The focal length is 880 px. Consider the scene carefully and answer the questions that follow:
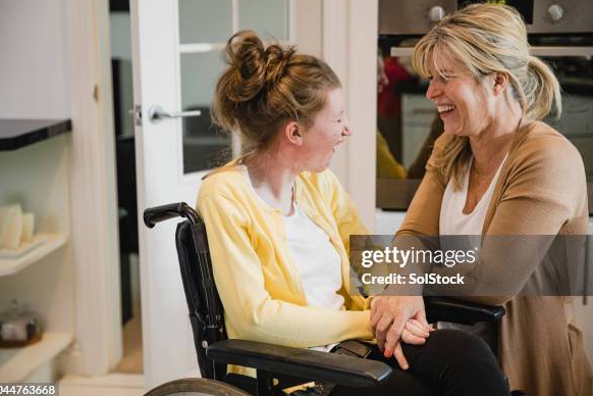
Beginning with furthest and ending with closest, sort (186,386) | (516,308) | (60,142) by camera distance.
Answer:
(60,142)
(516,308)
(186,386)

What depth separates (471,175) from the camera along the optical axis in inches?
64.6

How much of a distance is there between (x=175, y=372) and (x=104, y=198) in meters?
0.53

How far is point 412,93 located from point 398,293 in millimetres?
780

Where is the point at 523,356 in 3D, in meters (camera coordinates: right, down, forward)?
(0.41, 0.29, 1.60)

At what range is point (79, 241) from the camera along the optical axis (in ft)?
8.02

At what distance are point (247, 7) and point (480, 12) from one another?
932 millimetres

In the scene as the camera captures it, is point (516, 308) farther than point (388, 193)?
No

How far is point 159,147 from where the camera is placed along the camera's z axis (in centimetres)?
206

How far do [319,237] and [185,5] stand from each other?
860mm

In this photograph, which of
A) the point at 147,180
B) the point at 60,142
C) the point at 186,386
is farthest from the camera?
the point at 60,142

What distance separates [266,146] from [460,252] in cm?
42

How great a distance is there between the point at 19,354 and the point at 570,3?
167 cm

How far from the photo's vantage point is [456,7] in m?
2.09

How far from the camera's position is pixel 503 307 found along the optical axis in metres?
1.48

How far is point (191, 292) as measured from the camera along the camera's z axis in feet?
4.48

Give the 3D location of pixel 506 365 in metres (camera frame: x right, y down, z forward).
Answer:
(0.38, 0.30, 1.60)

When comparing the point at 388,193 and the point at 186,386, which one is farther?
the point at 388,193

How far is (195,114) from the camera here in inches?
84.7

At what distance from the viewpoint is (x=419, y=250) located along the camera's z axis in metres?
1.66

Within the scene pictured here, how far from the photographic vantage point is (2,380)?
2.24 m

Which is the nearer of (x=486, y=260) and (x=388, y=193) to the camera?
(x=486, y=260)

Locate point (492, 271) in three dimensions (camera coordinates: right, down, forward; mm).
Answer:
(329, 124, 1476)
